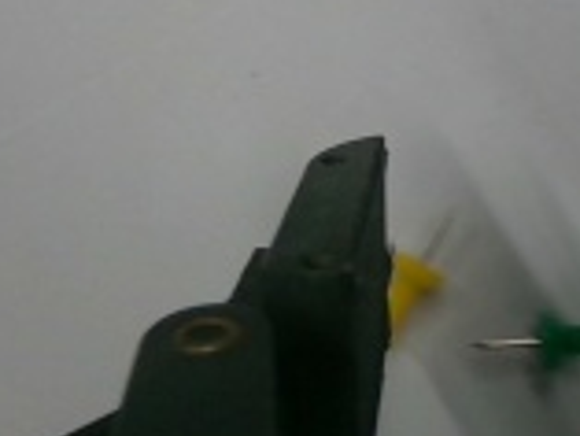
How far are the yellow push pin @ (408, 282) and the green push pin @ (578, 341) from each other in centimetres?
About 2.7 centimeters
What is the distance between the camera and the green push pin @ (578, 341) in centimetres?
About 11.5 centimeters
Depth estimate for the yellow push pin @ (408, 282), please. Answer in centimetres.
About 12.4 centimeters
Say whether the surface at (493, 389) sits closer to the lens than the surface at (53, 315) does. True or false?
True
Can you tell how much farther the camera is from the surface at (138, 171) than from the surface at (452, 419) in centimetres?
About 2.3 centimeters
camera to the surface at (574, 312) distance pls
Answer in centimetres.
About 11.6 centimeters
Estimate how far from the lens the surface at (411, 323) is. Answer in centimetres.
About 12.2 centimeters
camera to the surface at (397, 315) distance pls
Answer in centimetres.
About 12.3 centimeters
